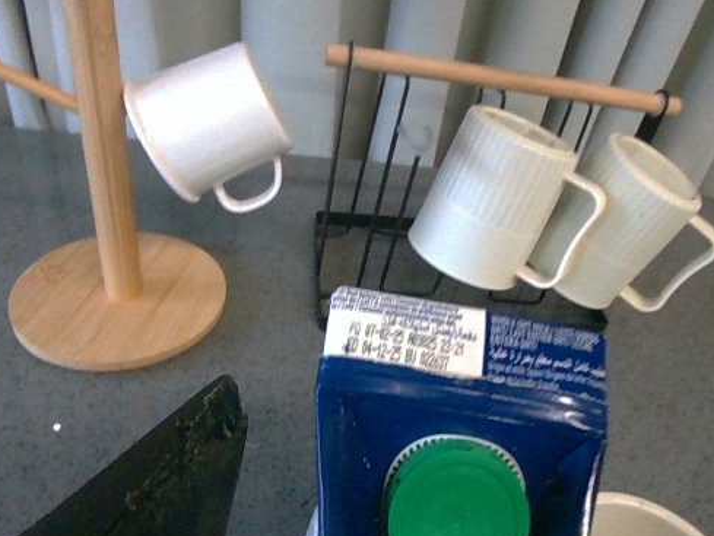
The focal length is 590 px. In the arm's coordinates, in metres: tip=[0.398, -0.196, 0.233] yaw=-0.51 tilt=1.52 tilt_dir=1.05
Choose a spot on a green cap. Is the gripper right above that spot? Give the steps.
Green cap: pixel (456, 517)
Going straight down, the gripper lands at: (434, 482)
Error right in the picture ~ 0.006 m
Error up in the picture ~ -0.004 m
Picture right, in the arm's axes = (cos(yaw), sin(yaw)) = (cos(-0.51), sin(-0.51)) = (0.873, -0.488)
Picture up, in the arm's axes = (-sin(yaw), cos(yaw)) = (0.488, 0.873)
Move = error right * picture right + error up * picture up = 0.006 * (0.873, -0.488) + (-0.004) * (0.488, 0.873) = (0.003, -0.006) m
New position = tip + move = (0.398, -0.196) + (0.003, -0.006) = (0.401, -0.202) m
Distance to move = sqrt(0.003**2 + (-0.006)**2) = 0.007 m
Lined up (within 0.02 m)? 0.007 < 0.02, so yes
